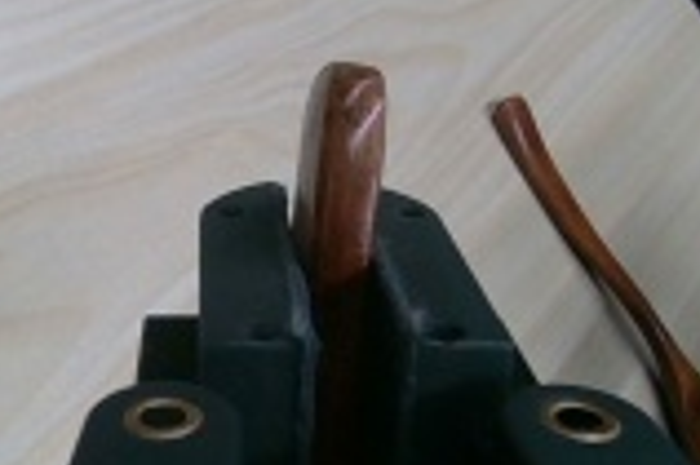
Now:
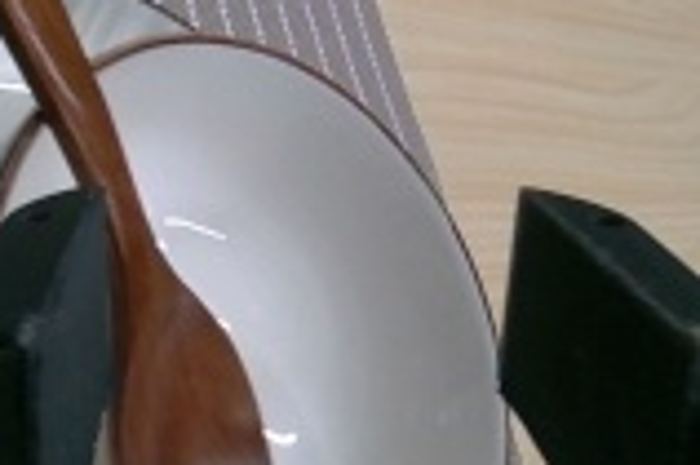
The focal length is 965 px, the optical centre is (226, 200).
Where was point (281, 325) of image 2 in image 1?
out of view
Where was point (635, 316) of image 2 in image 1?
on the gripper
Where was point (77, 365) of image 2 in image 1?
on the gripper
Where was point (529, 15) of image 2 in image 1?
out of view
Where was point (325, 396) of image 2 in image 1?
out of view
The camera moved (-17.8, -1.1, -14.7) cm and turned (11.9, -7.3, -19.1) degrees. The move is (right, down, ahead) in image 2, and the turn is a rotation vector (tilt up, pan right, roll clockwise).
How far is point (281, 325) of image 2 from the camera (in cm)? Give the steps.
Match in image 1: out of view, so can't triangulate
Estimated depth ≈ 21.3 cm
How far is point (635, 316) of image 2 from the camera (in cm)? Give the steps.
Match in image 1: it moves with the camera, so can't triangulate
Estimated depth ≈ 8.1 cm
